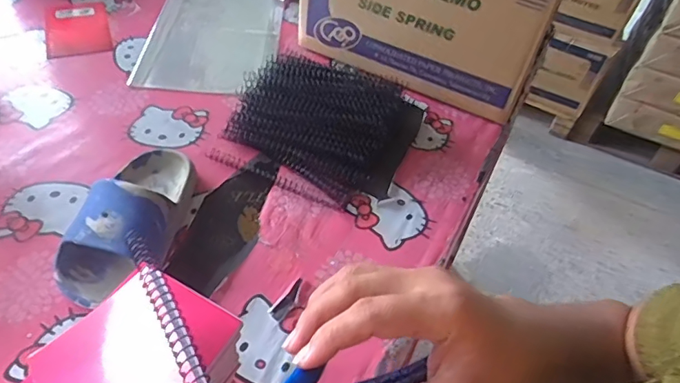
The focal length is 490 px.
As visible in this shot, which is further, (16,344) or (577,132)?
(577,132)

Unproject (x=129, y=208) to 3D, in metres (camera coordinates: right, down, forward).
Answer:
(-0.177, 0.015, 0.416)

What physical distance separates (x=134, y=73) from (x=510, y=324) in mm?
545

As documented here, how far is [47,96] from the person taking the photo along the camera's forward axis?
0.58 m

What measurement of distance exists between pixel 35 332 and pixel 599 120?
1987mm

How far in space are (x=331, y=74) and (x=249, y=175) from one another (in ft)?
0.50

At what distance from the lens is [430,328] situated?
238 mm

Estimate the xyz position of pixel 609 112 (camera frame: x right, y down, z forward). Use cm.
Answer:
(99.8, -29.1, 183.7)

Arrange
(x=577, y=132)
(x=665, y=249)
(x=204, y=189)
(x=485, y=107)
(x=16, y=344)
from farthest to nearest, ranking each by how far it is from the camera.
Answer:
(x=577, y=132)
(x=665, y=249)
(x=485, y=107)
(x=204, y=189)
(x=16, y=344)

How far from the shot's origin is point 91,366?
0.870ft

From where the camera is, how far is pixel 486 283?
4.906ft

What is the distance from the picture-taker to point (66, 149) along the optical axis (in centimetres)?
52.8

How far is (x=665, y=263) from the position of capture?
1591mm

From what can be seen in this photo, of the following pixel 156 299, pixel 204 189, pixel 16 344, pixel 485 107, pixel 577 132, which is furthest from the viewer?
pixel 577 132

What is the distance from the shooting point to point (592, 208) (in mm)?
1778

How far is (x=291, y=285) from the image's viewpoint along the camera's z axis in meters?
0.45

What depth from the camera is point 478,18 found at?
555 mm

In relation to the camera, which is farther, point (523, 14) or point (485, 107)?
point (485, 107)

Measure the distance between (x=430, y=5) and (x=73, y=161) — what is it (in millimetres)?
429

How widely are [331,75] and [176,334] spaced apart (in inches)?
15.07

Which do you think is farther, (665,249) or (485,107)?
(665,249)

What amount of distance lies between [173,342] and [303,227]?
0.810 ft

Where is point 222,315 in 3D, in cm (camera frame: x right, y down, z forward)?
(-7.3, 7.7, 30.8)
